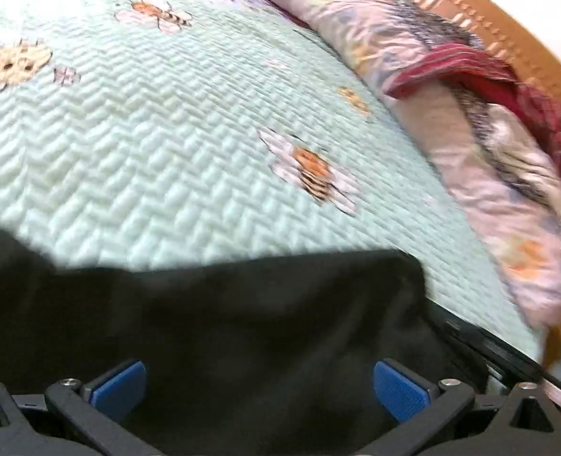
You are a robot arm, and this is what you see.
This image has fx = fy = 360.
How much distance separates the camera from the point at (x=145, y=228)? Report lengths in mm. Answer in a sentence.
The estimated depth of the point at (x=145, y=228) from the camera is 224mm.
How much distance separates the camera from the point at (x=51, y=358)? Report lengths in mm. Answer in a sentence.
The estimated depth of the point at (x=51, y=358) from the camera is 128mm.
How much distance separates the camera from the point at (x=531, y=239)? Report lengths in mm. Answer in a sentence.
The estimated depth of the point at (x=531, y=239) from the camera is 552mm.
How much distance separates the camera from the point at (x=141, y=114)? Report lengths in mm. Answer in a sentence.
The estimated depth of the point at (x=141, y=114) from the camera is 300mm.
